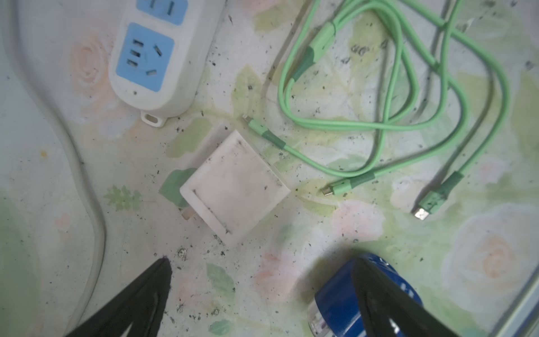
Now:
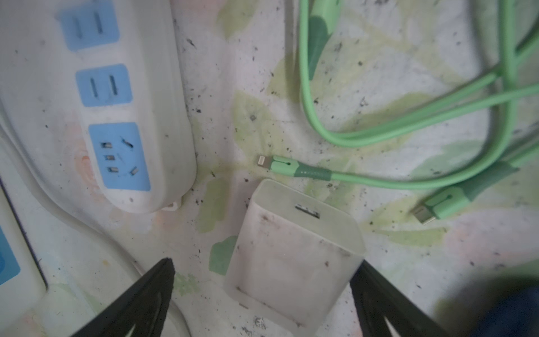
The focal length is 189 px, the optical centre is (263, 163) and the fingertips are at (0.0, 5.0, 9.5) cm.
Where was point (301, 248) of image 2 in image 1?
[254, 171]
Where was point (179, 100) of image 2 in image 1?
[206, 48]
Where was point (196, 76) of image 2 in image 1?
[223, 41]
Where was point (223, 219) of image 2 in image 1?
[192, 151]
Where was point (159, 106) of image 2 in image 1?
[196, 40]
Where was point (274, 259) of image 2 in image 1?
[232, 174]
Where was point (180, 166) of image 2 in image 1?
[187, 89]
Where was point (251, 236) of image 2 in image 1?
[224, 153]
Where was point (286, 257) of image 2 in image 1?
[241, 175]
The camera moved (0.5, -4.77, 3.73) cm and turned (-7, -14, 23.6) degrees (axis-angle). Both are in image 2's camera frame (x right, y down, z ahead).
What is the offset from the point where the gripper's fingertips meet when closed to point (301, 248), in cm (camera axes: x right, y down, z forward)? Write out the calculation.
Match in image 1: (254, 171)
Lens distortion: small
With the camera's turn undone = (254, 171) rotated by (7, 14, -23.6) degrees = (299, 142)
Parallax in y = 142 - 248 = -106 px
Pixels from centre = 142 - 163 = -21 px
Depth = (focal length * move down - pixels from centre * move ahead) / parallax = (189 * (-4.77) - (-21) * 3.73) / (-106) = (-901.53 - (-78.33)) / (-106) = -823.2 / (-106) = 7.8 cm
Right of the camera ~ 1.6 cm
Down from the camera ~ 3.3 cm
From the fingertips = (right, down, depth) - fingertips = (1.6, 3.3, 7.8) - (0.0, 5.0, 9.5) = (1.6, -1.7, -1.7) cm
Would closing now pinch that exact spot? no
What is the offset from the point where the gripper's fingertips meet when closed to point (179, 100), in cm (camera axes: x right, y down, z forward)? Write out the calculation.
Match in image 1: (206, 48)
Lens distortion: small, but non-square pixels can throw off triangulation
Depth ~ 10.3 cm
Right of the camera ~ -4.6 cm
Down from the camera ~ -3.2 cm
From the fingertips = (right, down, depth) - fingertips = (-4.6, -3.2, 10.3) - (0.0, 5.0, 9.5) = (-4.6, -8.2, 0.8) cm
Would closing now pinch that exact spot? no
